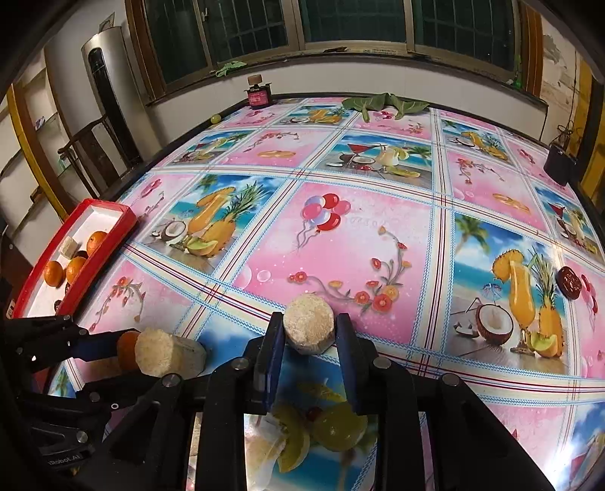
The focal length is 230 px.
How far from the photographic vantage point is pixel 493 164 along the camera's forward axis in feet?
0.758

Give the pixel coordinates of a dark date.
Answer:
(569, 282)

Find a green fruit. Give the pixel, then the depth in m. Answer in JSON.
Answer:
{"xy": [338, 427], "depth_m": 0.083}

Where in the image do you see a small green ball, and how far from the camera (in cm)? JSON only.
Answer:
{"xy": [214, 118], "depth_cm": 44.4}

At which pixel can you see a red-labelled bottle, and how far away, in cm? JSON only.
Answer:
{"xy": [259, 94], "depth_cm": 44.5}

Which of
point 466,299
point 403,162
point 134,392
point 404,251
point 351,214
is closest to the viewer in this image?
point 134,392

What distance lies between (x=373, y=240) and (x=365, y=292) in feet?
0.146

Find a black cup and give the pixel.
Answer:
(558,164)

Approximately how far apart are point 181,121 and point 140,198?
1715 millimetres

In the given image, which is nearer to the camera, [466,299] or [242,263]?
[466,299]

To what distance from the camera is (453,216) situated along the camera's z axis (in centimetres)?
17.5

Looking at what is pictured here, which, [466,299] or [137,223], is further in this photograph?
[137,223]

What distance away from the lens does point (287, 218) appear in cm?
19.5

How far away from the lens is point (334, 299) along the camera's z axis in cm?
14.3

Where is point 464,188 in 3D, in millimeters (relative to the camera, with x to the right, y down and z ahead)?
(164, -75, 198)

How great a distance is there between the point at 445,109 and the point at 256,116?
0.426 metres

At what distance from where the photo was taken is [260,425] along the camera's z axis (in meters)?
0.100

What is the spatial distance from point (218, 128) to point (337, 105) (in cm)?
26.0

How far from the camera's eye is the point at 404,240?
0.542ft

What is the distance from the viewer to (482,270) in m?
0.139

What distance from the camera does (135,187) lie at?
12.40 inches

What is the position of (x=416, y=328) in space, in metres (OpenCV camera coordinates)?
(0.064, 0.041, 0.124)
